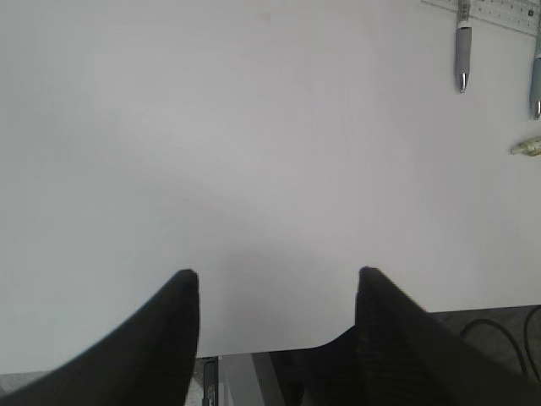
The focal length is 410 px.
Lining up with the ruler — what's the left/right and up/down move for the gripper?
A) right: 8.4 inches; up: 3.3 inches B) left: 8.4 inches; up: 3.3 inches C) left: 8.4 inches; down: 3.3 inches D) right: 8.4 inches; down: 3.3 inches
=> A) right: 8.4 inches; up: 3.3 inches
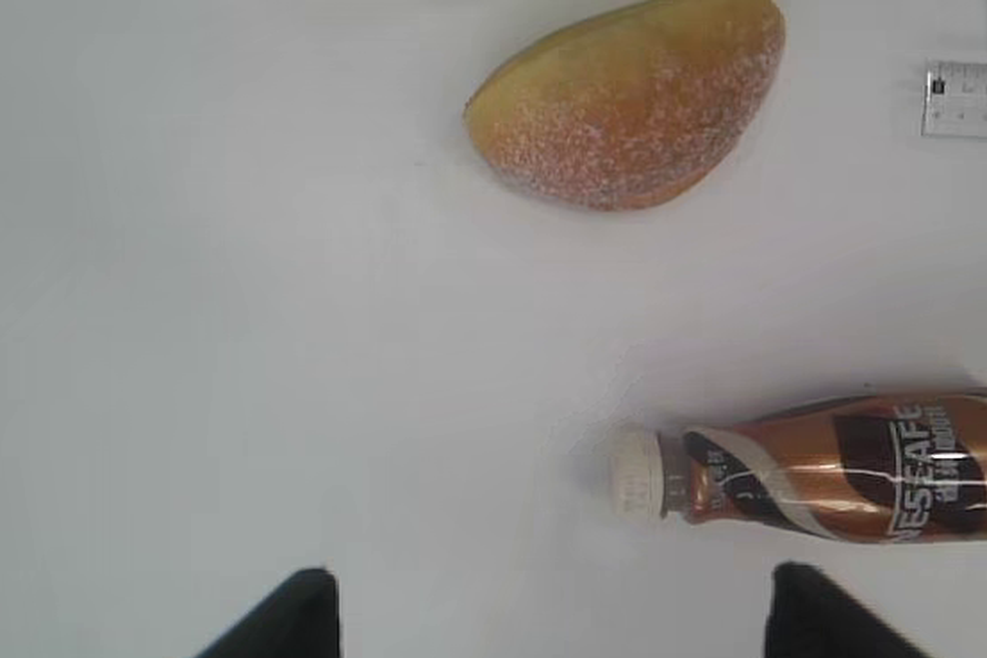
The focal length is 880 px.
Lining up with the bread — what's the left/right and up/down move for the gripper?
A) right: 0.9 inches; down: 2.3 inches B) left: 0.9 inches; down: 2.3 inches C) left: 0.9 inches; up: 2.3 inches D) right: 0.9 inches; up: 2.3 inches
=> D) right: 0.9 inches; up: 2.3 inches
